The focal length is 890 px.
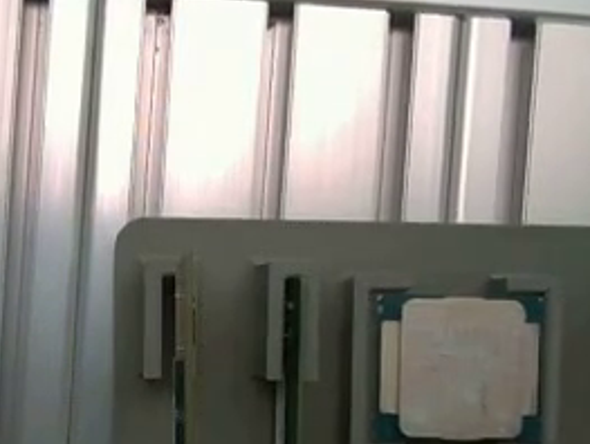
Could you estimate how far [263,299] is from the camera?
27.0 cm

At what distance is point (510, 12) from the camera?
1.041 ft

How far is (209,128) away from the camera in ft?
0.966

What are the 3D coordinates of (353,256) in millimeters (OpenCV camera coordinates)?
(18, 12, 289)

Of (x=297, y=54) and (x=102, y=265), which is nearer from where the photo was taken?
(x=102, y=265)

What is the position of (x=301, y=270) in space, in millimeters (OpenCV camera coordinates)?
(2, 14, 262)

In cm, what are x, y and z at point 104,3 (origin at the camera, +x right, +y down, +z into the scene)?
(-6.2, -7.1, 29.3)

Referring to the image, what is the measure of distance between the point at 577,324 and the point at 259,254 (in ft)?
0.344

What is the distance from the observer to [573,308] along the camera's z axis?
302mm

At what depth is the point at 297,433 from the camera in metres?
0.257

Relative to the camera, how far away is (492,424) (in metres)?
0.279

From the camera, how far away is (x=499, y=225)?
0.989 ft

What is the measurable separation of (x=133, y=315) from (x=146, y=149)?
0.181 ft

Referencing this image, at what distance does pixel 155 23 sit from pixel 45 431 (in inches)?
5.48

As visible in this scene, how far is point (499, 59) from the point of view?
0.315 m

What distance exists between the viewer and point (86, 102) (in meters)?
0.289

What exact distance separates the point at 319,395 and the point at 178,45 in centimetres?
12.2

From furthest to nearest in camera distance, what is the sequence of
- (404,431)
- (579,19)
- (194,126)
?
(579,19), (194,126), (404,431)

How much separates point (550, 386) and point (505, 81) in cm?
10.2

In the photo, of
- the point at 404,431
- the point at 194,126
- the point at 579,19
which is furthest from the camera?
the point at 579,19

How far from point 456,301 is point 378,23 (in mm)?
96

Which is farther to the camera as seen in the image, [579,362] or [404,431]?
[579,362]
